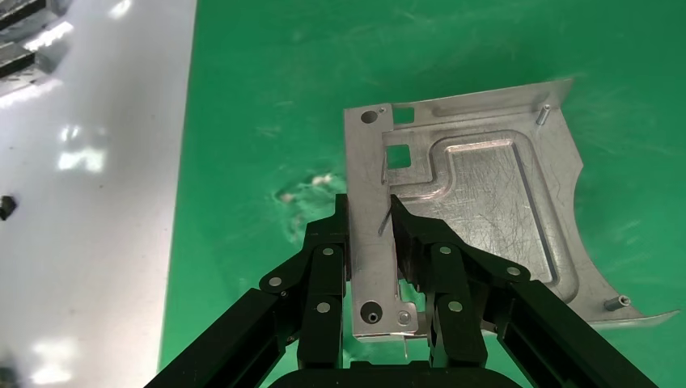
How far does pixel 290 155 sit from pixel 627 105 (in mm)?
207

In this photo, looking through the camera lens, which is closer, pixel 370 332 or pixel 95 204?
pixel 370 332

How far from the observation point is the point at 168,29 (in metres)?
0.294

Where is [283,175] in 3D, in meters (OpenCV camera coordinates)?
(-0.041, -0.016, 0.243)

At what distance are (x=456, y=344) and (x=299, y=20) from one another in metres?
0.254

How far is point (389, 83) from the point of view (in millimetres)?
237

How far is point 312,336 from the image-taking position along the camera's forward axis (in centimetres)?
8.8

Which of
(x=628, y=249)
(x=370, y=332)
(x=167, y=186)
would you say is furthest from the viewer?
(x=167, y=186)

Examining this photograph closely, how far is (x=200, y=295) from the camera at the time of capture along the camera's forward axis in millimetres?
241

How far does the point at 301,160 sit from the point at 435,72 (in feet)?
0.350

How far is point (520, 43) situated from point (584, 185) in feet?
0.319

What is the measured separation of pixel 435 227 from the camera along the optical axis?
0.445 ft

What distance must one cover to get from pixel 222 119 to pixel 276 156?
0.184ft

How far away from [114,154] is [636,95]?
366 mm

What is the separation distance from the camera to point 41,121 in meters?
0.312

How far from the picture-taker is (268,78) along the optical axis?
0.260 m

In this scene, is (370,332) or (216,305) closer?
(370,332)

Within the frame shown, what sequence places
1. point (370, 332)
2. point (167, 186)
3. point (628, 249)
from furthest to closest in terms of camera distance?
point (167, 186) → point (628, 249) → point (370, 332)

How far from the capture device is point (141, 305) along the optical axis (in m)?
0.253

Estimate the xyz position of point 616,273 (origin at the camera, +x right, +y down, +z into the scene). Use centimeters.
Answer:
(14.8, 4.1, 18.9)

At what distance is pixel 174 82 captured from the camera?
28.2 cm

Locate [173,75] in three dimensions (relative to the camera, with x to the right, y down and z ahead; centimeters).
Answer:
(-13.8, -10.0, 28.4)

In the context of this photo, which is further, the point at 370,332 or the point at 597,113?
the point at 597,113
